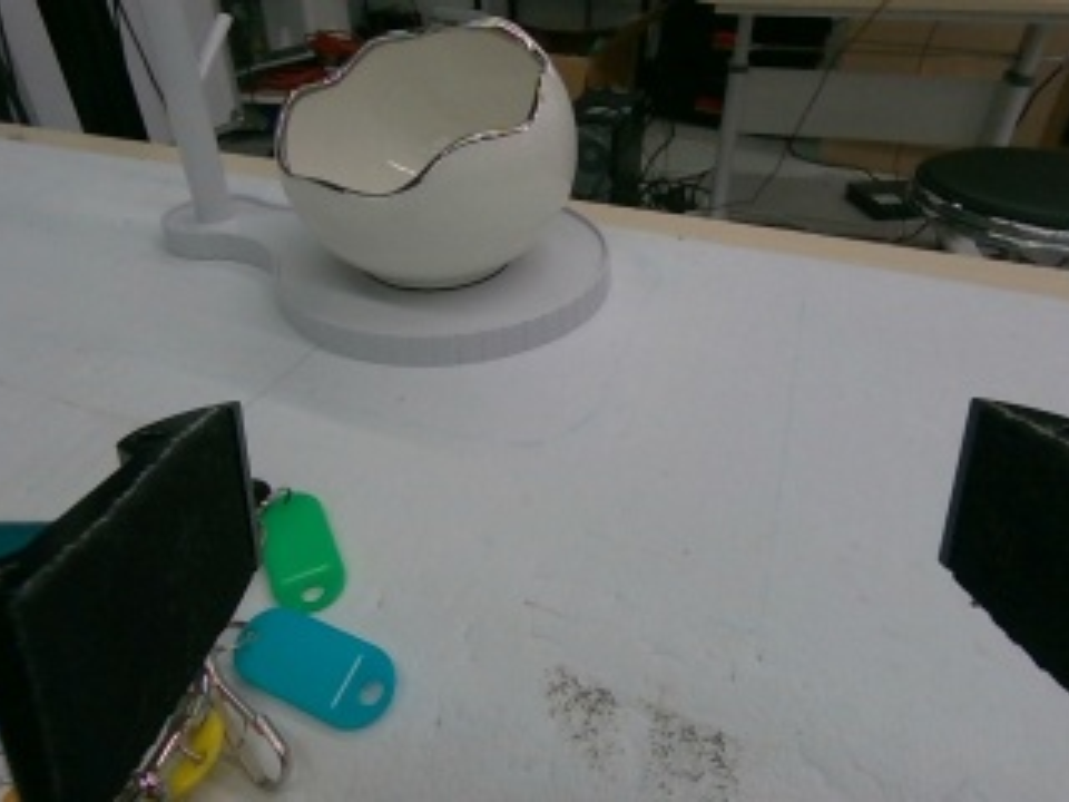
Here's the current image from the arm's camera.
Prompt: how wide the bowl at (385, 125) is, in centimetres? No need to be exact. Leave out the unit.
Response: 12

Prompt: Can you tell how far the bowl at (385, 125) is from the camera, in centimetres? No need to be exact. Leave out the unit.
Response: 37

